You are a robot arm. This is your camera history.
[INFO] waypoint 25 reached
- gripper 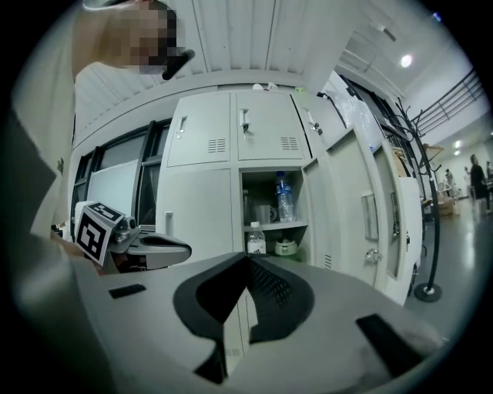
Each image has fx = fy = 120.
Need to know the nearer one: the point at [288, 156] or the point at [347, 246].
the point at [347, 246]
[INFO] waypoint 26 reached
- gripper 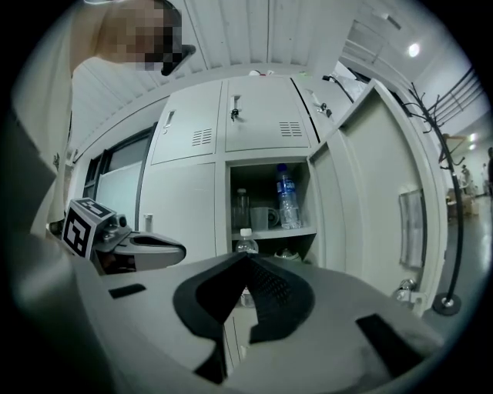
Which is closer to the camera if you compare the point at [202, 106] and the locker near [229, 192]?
the locker near [229, 192]
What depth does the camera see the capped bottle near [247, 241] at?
297 millimeters
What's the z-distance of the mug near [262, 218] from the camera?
360 millimeters
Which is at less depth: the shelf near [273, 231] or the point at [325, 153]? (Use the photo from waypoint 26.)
the point at [325, 153]
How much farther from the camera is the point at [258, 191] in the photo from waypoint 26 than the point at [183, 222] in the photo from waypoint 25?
253 millimeters
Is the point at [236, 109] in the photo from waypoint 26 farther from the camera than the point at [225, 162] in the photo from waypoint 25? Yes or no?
no
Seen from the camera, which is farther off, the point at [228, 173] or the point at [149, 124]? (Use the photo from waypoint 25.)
the point at [149, 124]
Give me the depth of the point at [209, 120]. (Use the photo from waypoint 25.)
444 millimeters
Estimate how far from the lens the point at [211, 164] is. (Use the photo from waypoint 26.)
323 millimeters
